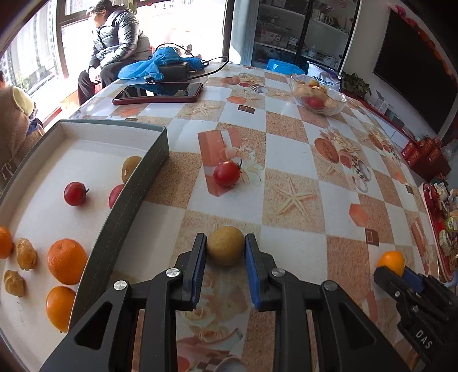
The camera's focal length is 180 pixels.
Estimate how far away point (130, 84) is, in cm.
29.0
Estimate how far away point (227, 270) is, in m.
0.118
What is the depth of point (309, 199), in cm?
16.1
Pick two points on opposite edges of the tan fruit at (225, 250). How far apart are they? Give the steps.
Real size: about 2.8 cm
Endpoints: (225, 225), (225, 266)
Size in the image = 266 - 225 = 41 px
